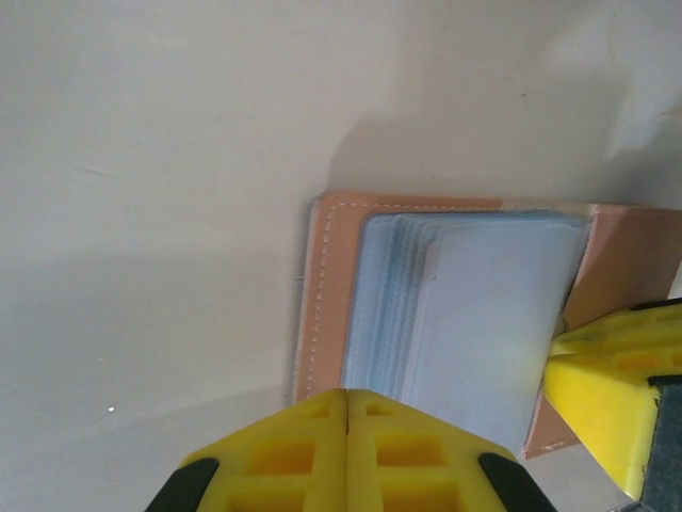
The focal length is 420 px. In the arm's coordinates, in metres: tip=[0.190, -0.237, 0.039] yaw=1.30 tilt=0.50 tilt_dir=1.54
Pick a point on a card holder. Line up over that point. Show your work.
Card holder: pixel (320, 288)
Where the gripper would land: (312, 365)
Gap right in the image ≈ 0.003 m
Gap up in the image ≈ 0.022 m
Image right, in the arm's axes = (cos(yaw), sin(yaw)) = (cos(1.30), sin(1.30)) = (0.267, 0.964)
Image up, in the arm's axes = (-sin(yaw), cos(yaw)) = (-0.964, 0.267)
Move = gap right × image right + gap up × image up = 0.003 × (0.267, 0.964) + 0.022 × (-0.964, 0.267) = (-0.020, 0.009) m
Target = tip + move = (0.190, -0.237) + (-0.020, 0.009) = (0.170, -0.228) m
Length of the move = √((-0.020)² + 0.009²) = 0.022 m
Lined up already (within 0.02 m)? 0.022 ≥ 0.02, so no
